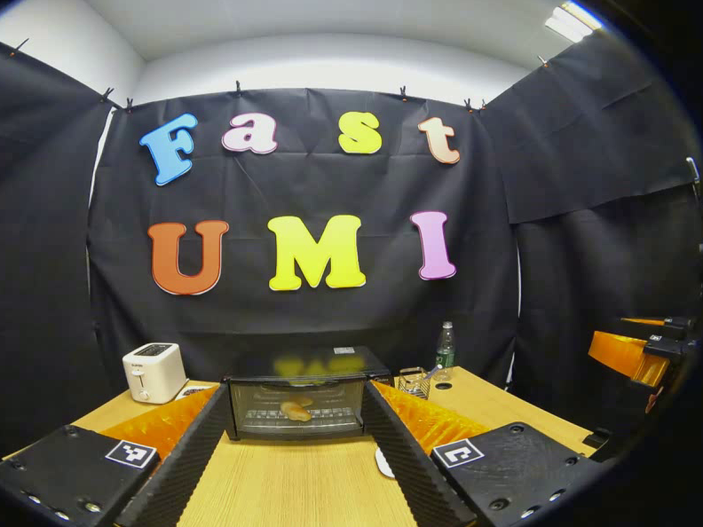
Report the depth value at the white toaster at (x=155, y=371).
Somewhere near 20.1 inches.
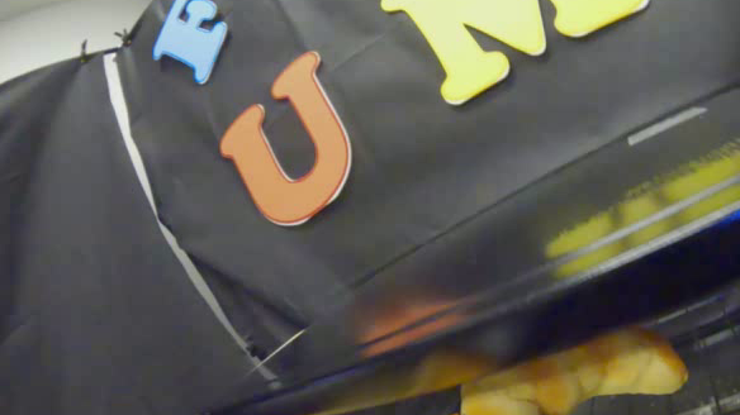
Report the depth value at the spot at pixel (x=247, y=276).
Somewhere near 28.6 inches.
